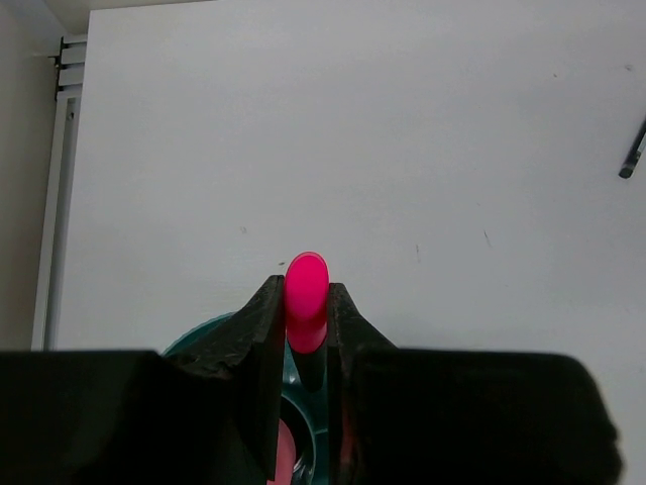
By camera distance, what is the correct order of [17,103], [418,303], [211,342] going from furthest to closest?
1. [17,103]
2. [418,303]
3. [211,342]

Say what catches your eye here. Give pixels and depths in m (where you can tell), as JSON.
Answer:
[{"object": "pink highlighter", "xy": [307, 301], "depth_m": 0.131}, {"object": "cup", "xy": [315, 412]}]

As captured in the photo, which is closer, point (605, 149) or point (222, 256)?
point (222, 256)

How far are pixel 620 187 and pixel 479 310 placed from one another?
189mm

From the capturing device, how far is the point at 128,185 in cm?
36.3

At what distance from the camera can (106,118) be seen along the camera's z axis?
387 millimetres

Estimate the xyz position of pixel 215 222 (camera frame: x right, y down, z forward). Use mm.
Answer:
(-95, -20, 351)

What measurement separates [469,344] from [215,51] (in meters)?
0.381

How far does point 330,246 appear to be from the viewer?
34.5cm

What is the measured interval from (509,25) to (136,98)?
0.408 m

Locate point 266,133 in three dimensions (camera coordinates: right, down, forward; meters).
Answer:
(-0.054, -0.108, 0.383)

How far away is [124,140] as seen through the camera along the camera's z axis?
0.379 m

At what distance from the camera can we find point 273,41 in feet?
1.388

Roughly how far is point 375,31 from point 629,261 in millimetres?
336

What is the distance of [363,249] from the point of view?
0.344 meters

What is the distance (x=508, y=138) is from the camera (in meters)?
0.385

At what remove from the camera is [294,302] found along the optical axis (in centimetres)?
13.1

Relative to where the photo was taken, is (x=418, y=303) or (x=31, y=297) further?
(x=31, y=297)
